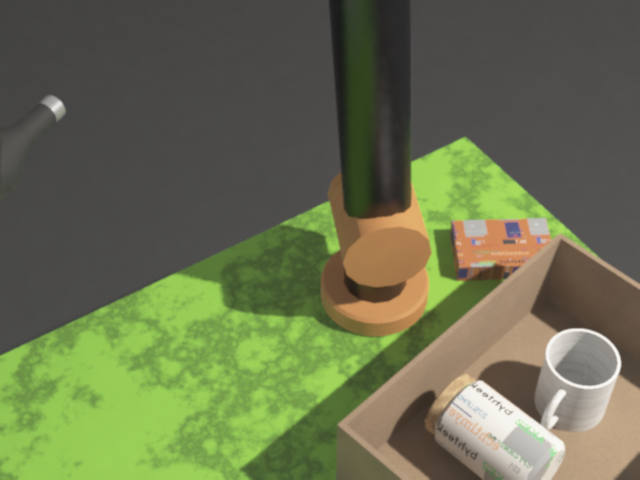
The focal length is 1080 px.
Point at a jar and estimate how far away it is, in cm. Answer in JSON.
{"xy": [492, 433], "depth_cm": 119.8}
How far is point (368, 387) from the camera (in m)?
1.344
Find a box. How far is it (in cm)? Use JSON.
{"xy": [495, 246], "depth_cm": 146.3}
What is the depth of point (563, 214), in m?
2.572
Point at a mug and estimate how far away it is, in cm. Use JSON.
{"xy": [578, 367], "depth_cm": 133.6}
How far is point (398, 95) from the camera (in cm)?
114.2
